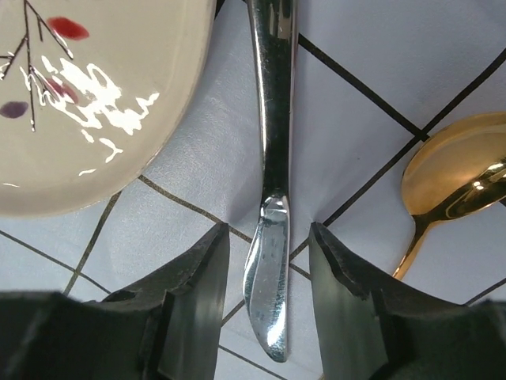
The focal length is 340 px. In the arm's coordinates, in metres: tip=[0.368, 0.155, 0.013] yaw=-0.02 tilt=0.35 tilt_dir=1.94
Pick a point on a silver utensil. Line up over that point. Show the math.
Silver utensil: at (269, 280)
Spot straight below the gripper: (269, 228)
Offset right in the image ≈ 0.001 m
Offset up in the image ≈ -0.028 m
Image right, in the arm's axes = (cos(yaw), sin(yaw)) = (cos(-0.02), sin(-0.02)) = (1.000, -0.020)
Image up, in the arm's axes = (-sin(yaw), cos(yaw)) = (0.020, 1.000)
Move = offset right × image right + offset up × image up = 0.001 × (1.000, -0.020) + (-0.028) × (0.020, 1.000) = (0.000, -0.028) m
Goal = tip + move = (0.368, 0.155) + (0.000, -0.028) = (0.368, 0.127) m
Distance to move = √(0.000² + (-0.028)²) = 0.028 m
Lined up before moving (within 0.02 m)? 0.028 ≥ 0.02, so no
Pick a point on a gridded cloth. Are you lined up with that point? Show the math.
Gridded cloth: at (413, 63)
Spot straight below the gripper: (269, 228)
Offset right in the image ≈ 0.048 m
Offset up in the image ≈ 0.070 m
Image right, in the arm's axes = (cos(yaw), sin(yaw)) = (cos(-0.02), sin(-0.02)) = (1.000, -0.020)
Image up, in the arm's axes = (-sin(yaw), cos(yaw)) = (0.020, 1.000)
Move = offset right × image right + offset up × image up = 0.048 × (1.000, -0.020) + 0.070 × (0.020, 1.000) = (0.049, 0.069) m
Goal = tip + move = (0.368, 0.155) + (0.049, 0.069) = (0.417, 0.224) m
Distance to move = √(0.049² + 0.069²) = 0.085 m
Lined up (within 0.02 m)? 0.085 ≥ 0.02, so no
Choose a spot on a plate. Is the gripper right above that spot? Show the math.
Plate: at (66, 78)
Spot straight below the gripper: (269, 228)
Offset right in the image ≈ -0.072 m
Offset up in the image ≈ 0.063 m
Image right, in the arm's axes = (cos(yaw), sin(yaw)) = (cos(-0.02), sin(-0.02)) = (1.000, -0.020)
Image up, in the arm's axes = (-sin(yaw), cos(yaw)) = (0.020, 1.000)
Move = offset right × image right + offset up × image up = -0.072 × (1.000, -0.020) + 0.063 × (0.020, 1.000) = (-0.071, 0.064) m
Goal = tip + move = (0.368, 0.155) + (-0.071, 0.064) = (0.297, 0.219) m
Distance to move = √((-0.071)² + 0.064²) = 0.096 m
Lined up (within 0.02 m)? 0.096 ≥ 0.02, so no
